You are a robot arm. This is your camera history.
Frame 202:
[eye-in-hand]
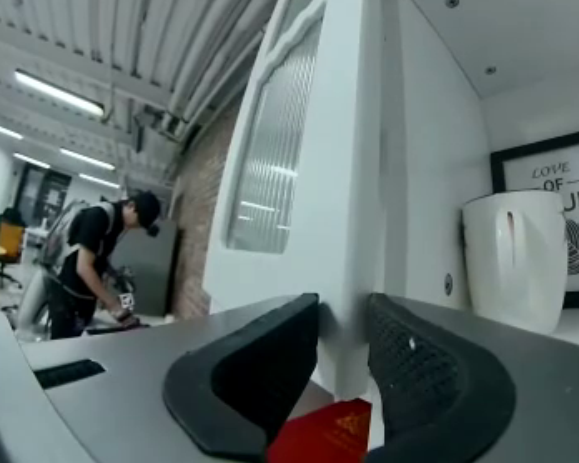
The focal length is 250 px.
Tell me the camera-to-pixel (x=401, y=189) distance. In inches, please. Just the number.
5.1

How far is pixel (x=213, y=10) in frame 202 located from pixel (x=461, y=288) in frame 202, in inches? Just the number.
62.8

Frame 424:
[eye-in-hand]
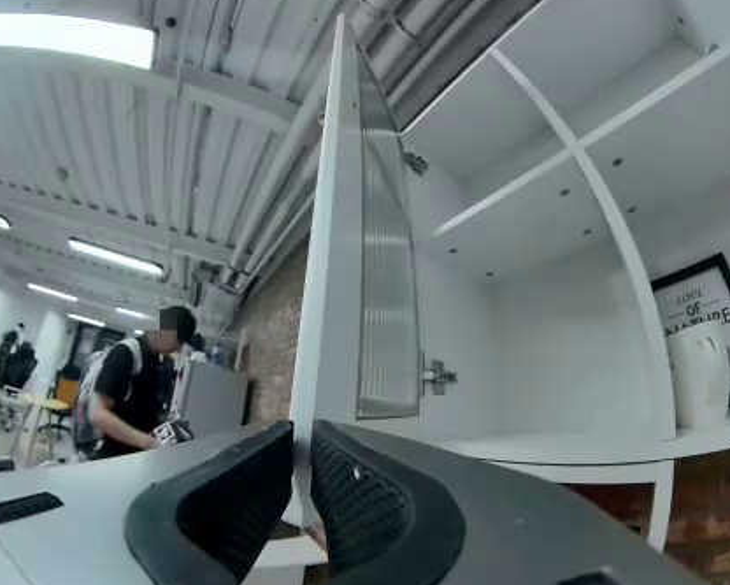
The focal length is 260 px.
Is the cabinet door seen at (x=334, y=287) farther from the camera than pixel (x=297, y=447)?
Yes

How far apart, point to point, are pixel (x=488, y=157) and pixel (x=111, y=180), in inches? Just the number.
111.6

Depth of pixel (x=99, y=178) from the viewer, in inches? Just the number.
60.8

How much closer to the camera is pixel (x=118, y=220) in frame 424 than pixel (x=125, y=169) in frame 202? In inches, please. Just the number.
75.8

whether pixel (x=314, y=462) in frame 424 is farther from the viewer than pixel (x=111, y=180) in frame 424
No

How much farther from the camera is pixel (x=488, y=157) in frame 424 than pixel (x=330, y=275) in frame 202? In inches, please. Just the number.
19.5

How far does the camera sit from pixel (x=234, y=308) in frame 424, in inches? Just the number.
133.1

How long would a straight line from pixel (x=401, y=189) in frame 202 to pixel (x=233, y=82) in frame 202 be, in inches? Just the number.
80.5

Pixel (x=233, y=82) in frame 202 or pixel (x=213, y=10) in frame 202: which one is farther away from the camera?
pixel (x=233, y=82) in frame 202

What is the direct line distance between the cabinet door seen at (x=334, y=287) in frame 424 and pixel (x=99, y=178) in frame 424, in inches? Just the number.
115.9

